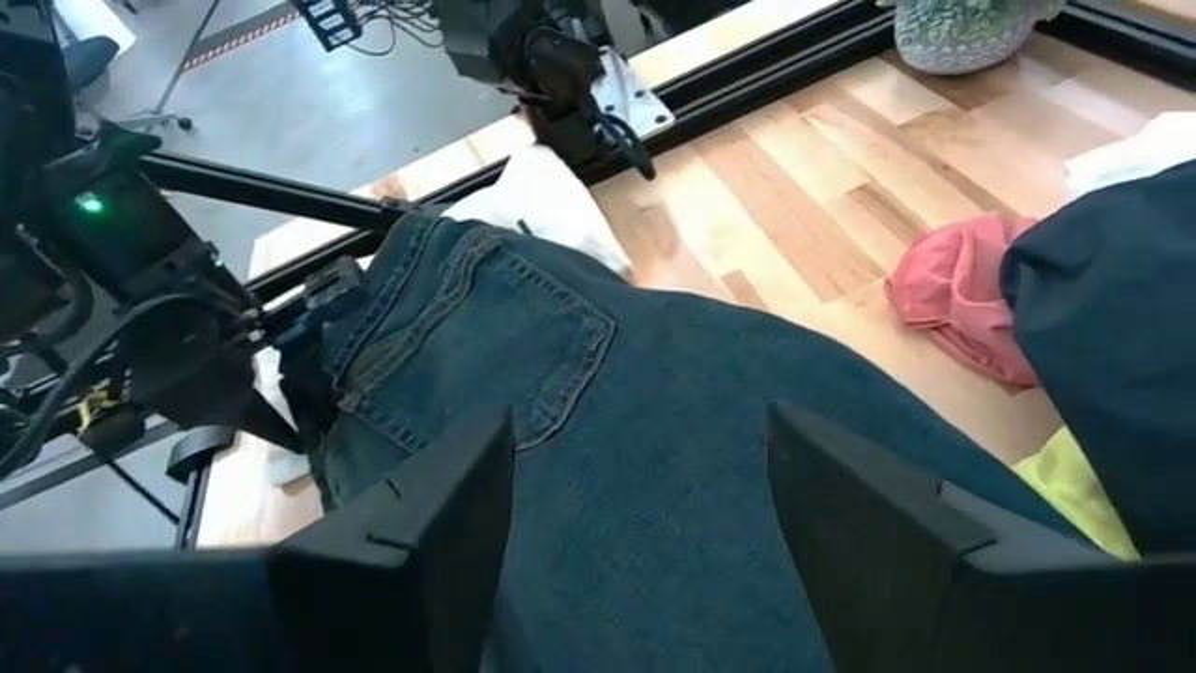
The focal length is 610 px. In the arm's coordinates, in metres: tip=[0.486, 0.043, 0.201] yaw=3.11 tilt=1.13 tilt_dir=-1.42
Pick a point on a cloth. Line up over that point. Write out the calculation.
Cloth: pixel (940, 286)
Where the gripper would land: below the image
Gap right in the image: about 0.115 m
Gap up in the image: about 0.173 m
Image right, in the arm's axes = (cos(yaw), sin(yaw)) = (cos(3.11), sin(3.11)) = (-1.000, 0.032)
Image up, in the arm's axes = (-sin(yaw), cos(yaw)) = (-0.032, -1.000)
Move = gap right * image right + gap up * image up = 0.115 * (-1.000, 0.032) + 0.173 * (-0.032, -1.000) = (-0.121, -0.169) m
New position = tip + move = (0.486, 0.043) + (-0.121, -0.169) = (0.365, -0.126) m
Length of the move = sqrt((-0.121)^2 + (-0.169)^2) = 0.208 m
Lined up already (within 0.02 m)? 0.208 >= 0.02, so no
